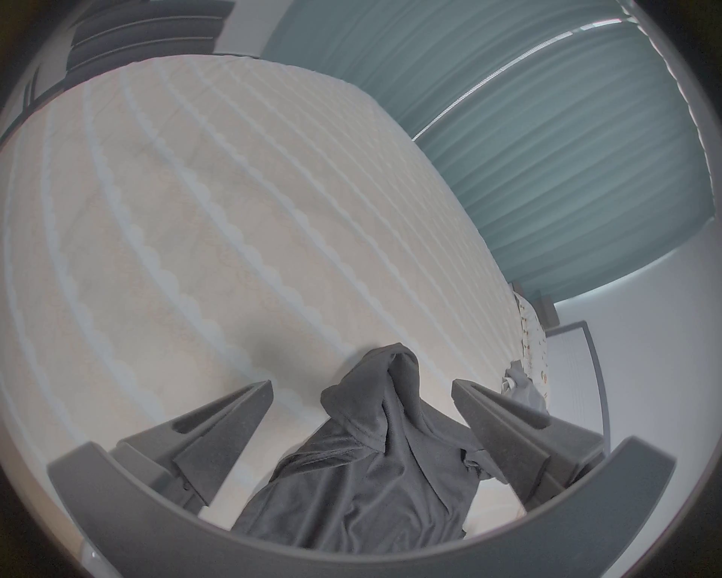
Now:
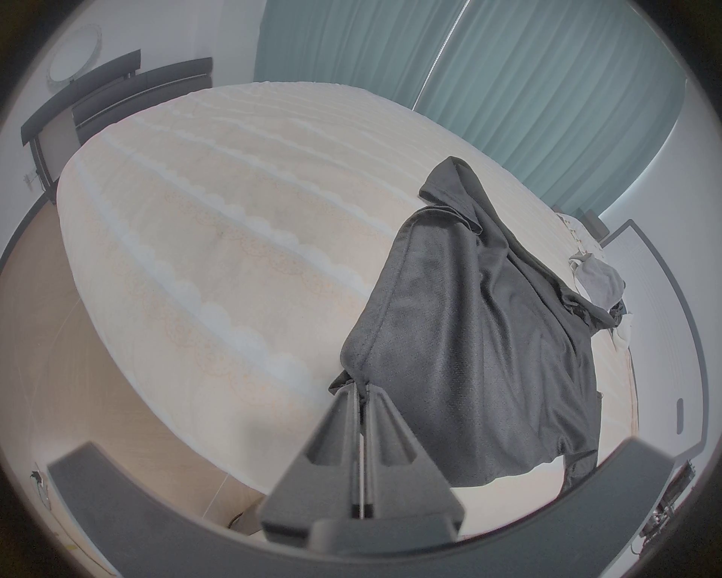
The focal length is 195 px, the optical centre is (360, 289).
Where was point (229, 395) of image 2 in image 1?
out of view
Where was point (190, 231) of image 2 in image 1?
out of view
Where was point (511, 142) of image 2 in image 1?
[500, 209]
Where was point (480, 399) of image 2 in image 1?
out of view
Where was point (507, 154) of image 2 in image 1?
[491, 218]
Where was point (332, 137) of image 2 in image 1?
[228, 238]
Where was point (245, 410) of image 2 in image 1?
out of view
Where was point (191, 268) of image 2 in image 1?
out of view
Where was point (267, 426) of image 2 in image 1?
out of view
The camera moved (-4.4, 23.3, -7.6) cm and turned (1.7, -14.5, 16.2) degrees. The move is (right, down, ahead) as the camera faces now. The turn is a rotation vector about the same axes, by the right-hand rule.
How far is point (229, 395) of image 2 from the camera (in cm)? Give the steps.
Match in image 1: out of view, so can't triangulate
Depth by eye ~ 8.6 cm
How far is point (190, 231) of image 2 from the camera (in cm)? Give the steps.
Match in image 1: out of view, so can't triangulate
Depth by eye ~ 12.1 cm
